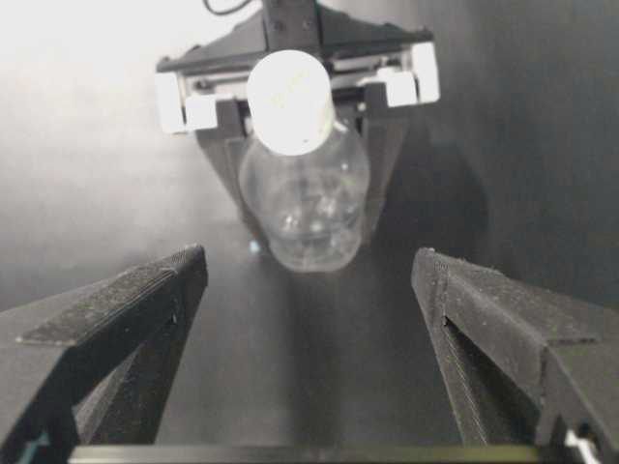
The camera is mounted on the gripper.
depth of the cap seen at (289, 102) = 24.2 cm.
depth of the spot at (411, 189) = 43.6 cm.
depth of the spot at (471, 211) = 42.8 cm.
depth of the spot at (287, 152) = 25.7 cm.
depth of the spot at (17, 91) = 48.6 cm.
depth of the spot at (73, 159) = 46.8 cm.
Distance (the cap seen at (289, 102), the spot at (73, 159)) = 28.1 cm.
